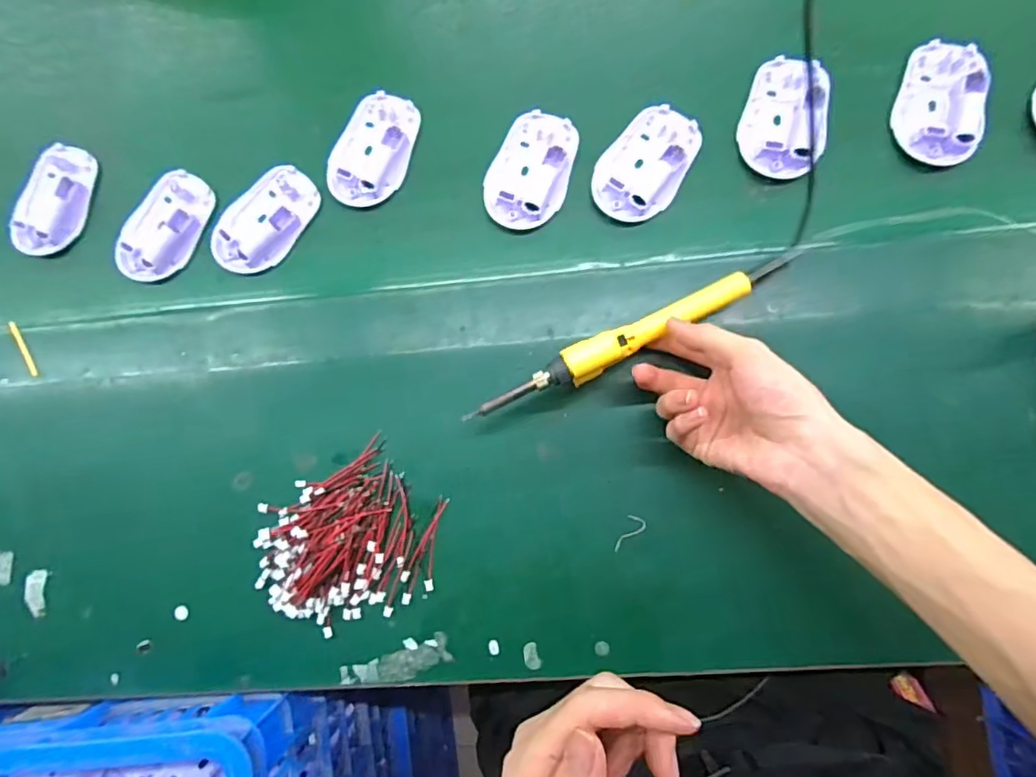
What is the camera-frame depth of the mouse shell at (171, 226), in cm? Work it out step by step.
Opposite edges: (195, 175), (133, 280)
Actual span across the view ≈ 9.9 cm
Span in pixels = √((195 − 133)² + (280 − 175)²) = 122 px
Focal length ≈ 560 px
Depth = focal length × actual span ÷ span in pixels = 560 × 9.9 ÷ 122 = 45.4 cm
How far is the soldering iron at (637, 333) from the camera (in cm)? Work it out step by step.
Opposite edges: (464, 420), (799, 254)
Actual span across the view ≈ 25.9 cm
Span in pixels = √((799 − 464)² + (420 − 254)²) = 374 px
Depth = focal length × actual span ÷ span in pixels = 560 × 25.9 ÷ 374 = 38.8 cm
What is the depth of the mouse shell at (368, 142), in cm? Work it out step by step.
Opposite edges: (391, 94), (352, 208)
Actual span across the view ≈ 9.5 cm
Span in pixels = √((391 − 352)² + (208 − 94)²) = 120 px
Depth = focal length × actual span ÷ span in pixels = 560 × 9.5 ÷ 120 = 44.3 cm
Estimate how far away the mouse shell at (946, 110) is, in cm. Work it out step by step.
Opposite edges: (938, 38), (938, 168)
Actual span across the view ≈ 9.4 cm
Span in pixels = 168 − 38 = 130 px
Depth = focal length × actual span ÷ span in pixels = 560 × 9.4 ÷ 130 = 40.5 cm
